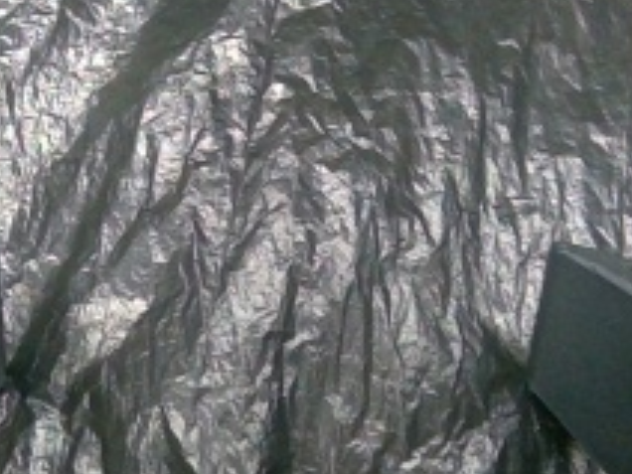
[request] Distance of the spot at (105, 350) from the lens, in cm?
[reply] Roughly 10.2cm from the viewpoint.
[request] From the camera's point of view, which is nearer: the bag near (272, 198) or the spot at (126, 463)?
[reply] Going with the spot at (126, 463).
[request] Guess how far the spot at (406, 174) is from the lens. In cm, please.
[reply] I'd estimate 12.6cm.
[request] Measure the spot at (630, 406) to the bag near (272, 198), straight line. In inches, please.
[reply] Roughly 2.5in in a straight line.
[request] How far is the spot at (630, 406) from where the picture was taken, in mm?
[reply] Estimated at 81mm.
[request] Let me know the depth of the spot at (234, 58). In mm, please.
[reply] Approximately 132mm.
